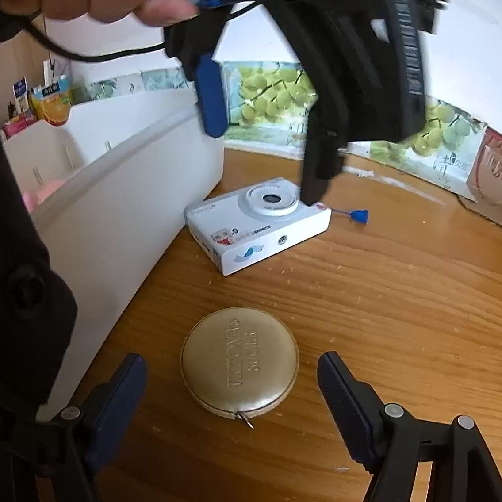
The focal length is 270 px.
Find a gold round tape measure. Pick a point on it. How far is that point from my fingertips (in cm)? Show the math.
Where the fingertips would meet: at (235, 358), depth: about 12.9 cm
Gold round tape measure: at (239, 364), depth: about 11.4 cm
Ahead = object depth - fingertip depth = 11.4 - 12.9 = -1.5 cm
Right of the fingertips: about 0.2 cm
Down from the fingertips: about -0.2 cm
Total distance = sqrt(ahead^2 + right^2 + down^2) = sqrt((-1.5)^2 + 0.2^2 + (-0.2)^2) = 1.5 cm
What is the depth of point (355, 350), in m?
0.132
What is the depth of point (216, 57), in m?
0.287
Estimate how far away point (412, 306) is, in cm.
14.7
